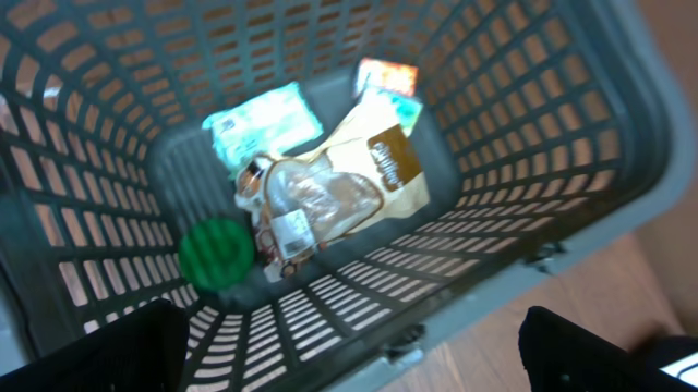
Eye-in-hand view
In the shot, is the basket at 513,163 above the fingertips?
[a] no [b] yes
b
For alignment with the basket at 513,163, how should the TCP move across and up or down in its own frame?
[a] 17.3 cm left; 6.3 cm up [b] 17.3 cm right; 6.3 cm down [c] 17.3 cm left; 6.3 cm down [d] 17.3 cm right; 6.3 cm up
b
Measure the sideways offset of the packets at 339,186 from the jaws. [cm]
1.3 cm left.
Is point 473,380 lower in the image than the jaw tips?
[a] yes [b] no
a
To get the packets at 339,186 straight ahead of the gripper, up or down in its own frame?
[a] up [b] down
b
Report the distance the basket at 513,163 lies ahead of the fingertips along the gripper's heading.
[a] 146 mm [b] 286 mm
b
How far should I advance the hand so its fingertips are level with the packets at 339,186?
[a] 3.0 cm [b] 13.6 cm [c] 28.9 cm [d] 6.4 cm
c
